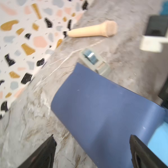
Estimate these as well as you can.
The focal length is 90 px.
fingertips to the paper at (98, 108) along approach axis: 86 millimetres
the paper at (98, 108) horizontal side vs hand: Right
